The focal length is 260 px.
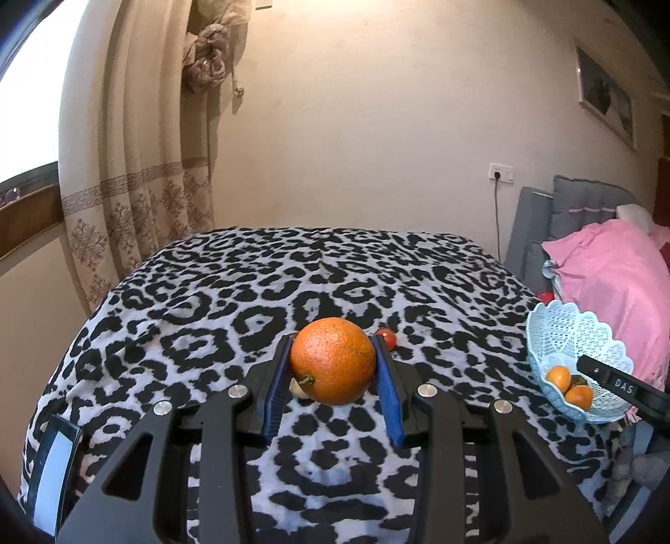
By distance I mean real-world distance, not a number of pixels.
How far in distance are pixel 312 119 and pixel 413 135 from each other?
480 mm

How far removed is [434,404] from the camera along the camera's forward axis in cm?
6.7

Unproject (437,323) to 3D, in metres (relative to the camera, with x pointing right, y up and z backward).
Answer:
(0.142, -0.064, -0.323)

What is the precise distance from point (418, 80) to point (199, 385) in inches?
54.02

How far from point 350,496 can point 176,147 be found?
3.542 ft

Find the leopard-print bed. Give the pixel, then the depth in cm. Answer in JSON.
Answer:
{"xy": [251, 293], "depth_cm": 35.7}

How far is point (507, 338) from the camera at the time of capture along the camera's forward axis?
297 mm

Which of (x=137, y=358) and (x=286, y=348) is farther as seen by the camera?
(x=137, y=358)

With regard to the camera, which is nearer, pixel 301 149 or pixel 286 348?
pixel 286 348

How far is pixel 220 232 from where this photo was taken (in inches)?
21.25

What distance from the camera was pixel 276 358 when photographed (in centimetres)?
9.5

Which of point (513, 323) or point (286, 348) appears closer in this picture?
point (286, 348)

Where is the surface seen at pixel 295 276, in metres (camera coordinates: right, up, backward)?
(-0.058, -0.001, -0.402)

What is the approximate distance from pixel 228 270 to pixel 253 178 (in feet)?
3.015

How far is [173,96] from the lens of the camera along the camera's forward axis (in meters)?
0.641

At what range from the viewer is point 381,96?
0.972 m

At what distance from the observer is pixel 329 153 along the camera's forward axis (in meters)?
1.115

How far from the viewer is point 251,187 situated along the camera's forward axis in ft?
3.907
